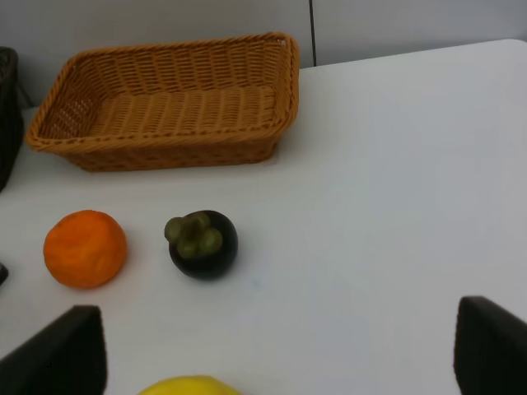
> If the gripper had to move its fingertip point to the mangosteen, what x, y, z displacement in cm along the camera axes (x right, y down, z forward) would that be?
-5.5, 0.8, 30.1
